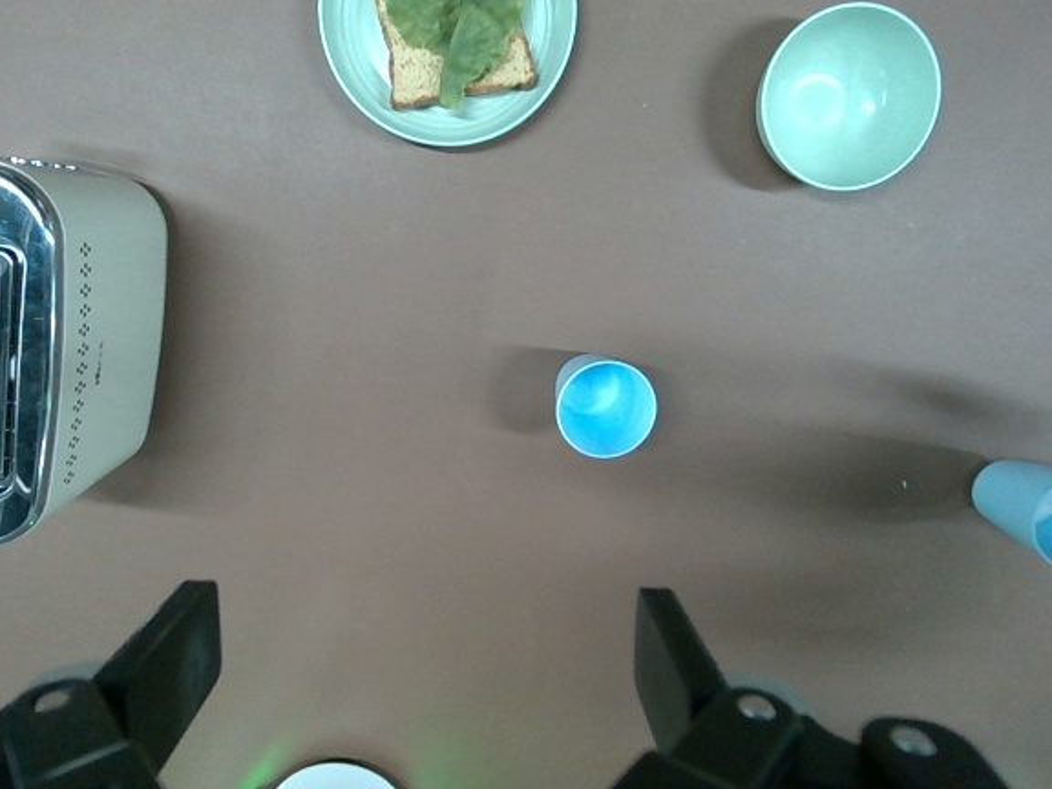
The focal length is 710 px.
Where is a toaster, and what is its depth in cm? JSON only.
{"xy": [26, 263], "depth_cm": 42.8}
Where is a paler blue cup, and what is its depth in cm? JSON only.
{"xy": [607, 404], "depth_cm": 61.7}
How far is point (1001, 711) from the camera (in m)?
0.69
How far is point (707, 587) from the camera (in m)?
0.66
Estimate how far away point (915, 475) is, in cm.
64.4
